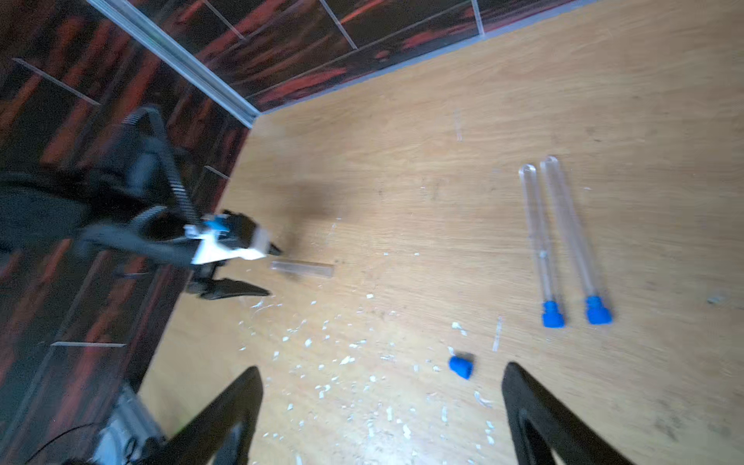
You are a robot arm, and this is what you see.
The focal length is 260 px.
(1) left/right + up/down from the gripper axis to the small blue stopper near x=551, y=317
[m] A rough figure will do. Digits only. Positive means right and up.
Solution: [0.15, -0.08]
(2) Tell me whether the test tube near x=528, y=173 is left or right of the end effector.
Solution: right
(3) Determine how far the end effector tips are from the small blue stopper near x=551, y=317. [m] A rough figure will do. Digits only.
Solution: 0.21
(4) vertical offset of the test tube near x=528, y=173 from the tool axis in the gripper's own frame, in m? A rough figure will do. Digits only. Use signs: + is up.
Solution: 0.01
